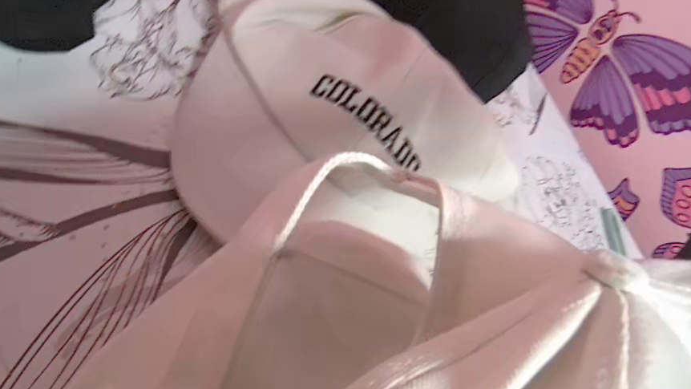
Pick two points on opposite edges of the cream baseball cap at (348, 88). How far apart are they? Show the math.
Physical size ≈ 17.2 cm
Opposite edges: (177, 112), (456, 73)
Size in pixels = √((456 - 177)² + (112 - 73)²) = 282 px
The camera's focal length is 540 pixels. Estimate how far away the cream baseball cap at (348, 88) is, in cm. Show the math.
Depth = focal length × physical size / size in pixels = 540 × 17.2 / 282 = 32.9 cm
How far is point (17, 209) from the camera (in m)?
0.232
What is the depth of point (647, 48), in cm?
61.8
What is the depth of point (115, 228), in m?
0.256
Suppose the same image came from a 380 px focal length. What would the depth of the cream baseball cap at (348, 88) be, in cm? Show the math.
Depth = focal length × physical size / size in pixels = 380 × 17.2 / 282 = 23.2 cm
